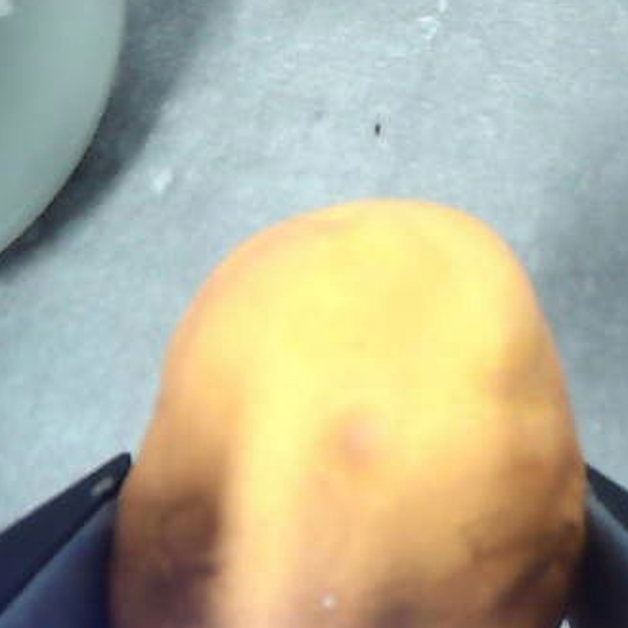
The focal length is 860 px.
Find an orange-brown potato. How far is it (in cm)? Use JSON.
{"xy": [353, 514], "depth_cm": 9.6}
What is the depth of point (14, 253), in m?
0.338
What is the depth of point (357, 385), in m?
0.100
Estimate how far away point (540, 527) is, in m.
0.106
